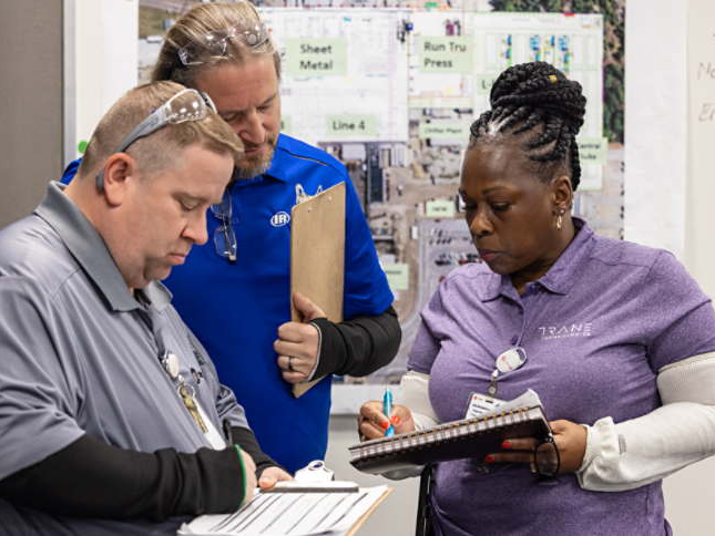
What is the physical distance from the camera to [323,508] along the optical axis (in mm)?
1035

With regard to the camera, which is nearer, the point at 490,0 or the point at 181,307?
the point at 181,307

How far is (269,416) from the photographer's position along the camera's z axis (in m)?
1.56

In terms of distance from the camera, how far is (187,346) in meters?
1.29

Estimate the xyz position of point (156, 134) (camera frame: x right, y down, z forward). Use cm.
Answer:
(-29, -19, 104)

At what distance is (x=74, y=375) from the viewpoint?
920mm

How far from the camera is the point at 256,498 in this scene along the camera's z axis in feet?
3.63

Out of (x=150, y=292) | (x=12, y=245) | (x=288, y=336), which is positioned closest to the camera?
(x=12, y=245)

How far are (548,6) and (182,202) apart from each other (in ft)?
5.85

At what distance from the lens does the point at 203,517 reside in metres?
0.99

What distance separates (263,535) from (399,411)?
23.3 inches

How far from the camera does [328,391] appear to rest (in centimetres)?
169

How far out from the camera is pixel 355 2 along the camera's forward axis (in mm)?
2391

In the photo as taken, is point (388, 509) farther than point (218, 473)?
Yes

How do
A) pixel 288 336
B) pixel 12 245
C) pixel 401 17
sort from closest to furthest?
pixel 12 245
pixel 288 336
pixel 401 17

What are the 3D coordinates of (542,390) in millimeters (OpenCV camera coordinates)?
(334, 221, 1291)

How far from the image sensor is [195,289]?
150 cm

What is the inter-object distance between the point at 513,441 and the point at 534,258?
1.22 ft

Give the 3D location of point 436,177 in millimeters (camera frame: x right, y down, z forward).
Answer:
(268, -307, 2432)

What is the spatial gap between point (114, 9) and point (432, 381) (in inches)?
66.9

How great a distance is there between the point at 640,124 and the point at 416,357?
135 cm

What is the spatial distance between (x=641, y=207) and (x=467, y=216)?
48.7 inches

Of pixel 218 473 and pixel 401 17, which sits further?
pixel 401 17
